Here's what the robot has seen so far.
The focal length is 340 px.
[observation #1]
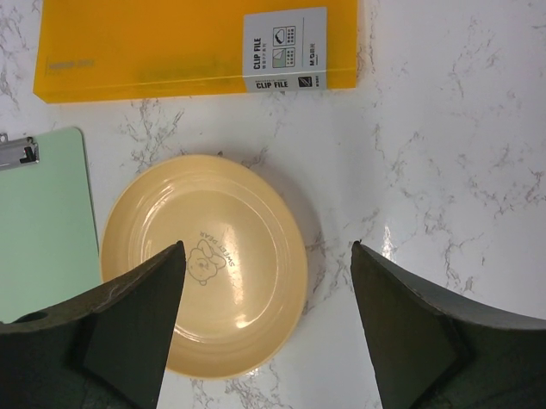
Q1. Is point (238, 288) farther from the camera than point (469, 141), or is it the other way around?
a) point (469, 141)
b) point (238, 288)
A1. b

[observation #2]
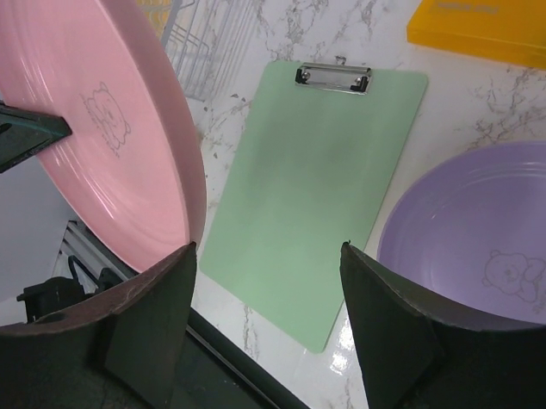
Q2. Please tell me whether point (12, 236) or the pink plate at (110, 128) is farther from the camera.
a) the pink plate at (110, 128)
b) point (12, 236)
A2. b

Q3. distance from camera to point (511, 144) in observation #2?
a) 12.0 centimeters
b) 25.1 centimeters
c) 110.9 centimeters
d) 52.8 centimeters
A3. b

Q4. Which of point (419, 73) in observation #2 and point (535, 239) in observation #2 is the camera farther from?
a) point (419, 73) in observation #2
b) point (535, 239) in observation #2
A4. a

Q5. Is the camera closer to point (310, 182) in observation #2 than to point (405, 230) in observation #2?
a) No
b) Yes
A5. a

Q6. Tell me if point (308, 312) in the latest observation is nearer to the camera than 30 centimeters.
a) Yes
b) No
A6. b

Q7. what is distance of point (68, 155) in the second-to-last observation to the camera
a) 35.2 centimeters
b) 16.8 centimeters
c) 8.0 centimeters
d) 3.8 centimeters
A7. a

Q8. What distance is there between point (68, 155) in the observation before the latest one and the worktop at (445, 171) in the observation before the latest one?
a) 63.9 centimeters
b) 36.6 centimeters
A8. b

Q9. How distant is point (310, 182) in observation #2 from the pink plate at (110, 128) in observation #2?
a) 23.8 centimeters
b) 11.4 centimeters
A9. a

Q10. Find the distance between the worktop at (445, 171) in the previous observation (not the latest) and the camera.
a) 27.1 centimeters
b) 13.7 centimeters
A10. a

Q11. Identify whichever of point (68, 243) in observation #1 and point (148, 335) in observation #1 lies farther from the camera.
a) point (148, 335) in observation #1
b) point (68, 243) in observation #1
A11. b

